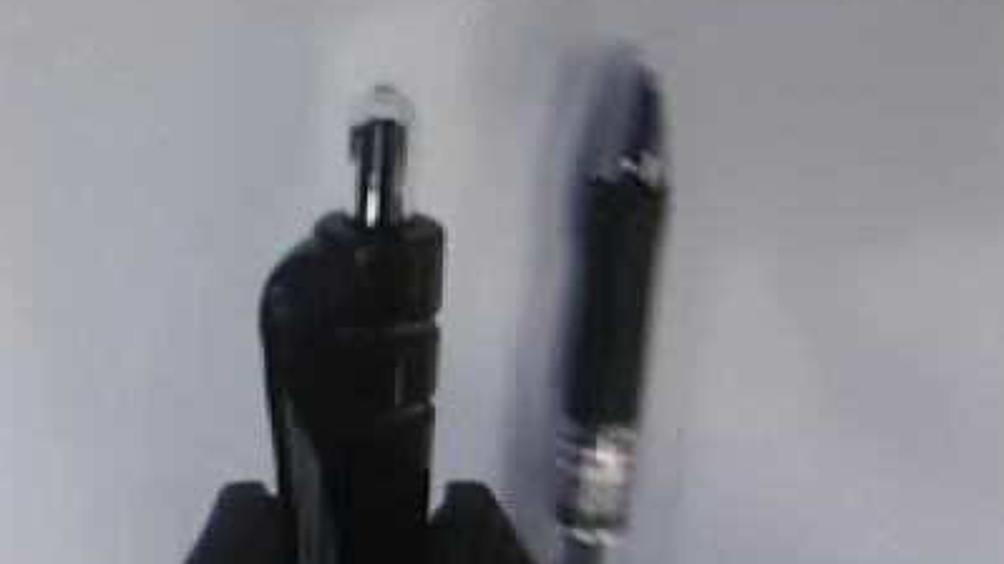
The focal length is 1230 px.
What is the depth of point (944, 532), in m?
0.203
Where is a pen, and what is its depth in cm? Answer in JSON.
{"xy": [625, 162], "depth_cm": 18.3}
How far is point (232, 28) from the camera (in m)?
0.177
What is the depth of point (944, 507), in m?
0.202
